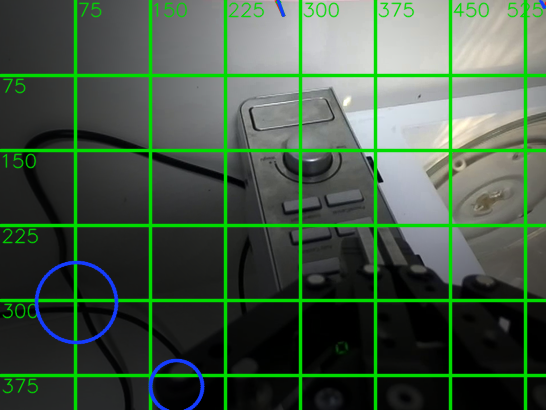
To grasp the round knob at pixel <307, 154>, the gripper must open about 1.3 in.
